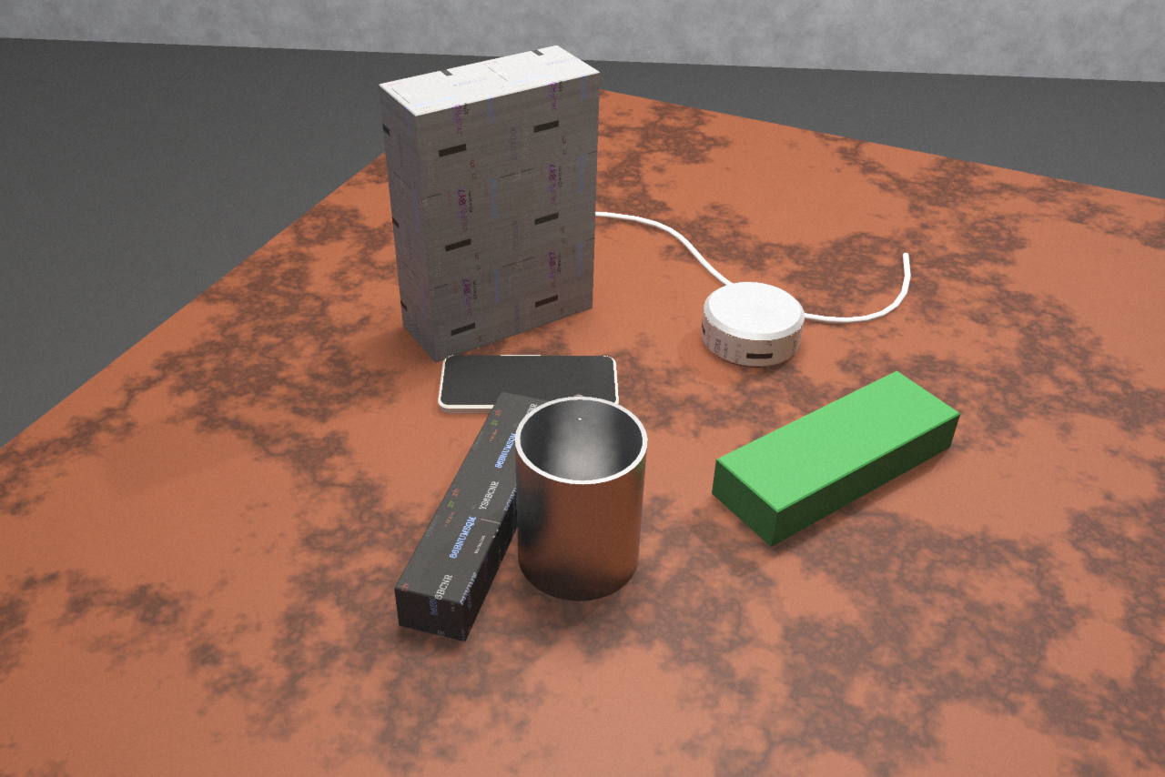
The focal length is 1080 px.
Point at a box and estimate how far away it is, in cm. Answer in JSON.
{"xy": [492, 196], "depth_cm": 83.9}
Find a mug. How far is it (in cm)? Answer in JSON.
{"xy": [580, 517], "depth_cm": 65.7}
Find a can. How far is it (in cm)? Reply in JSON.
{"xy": [752, 324], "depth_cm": 89.4}
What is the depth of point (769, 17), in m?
3.10
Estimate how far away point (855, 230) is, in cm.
108.7
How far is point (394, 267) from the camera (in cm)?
101.6
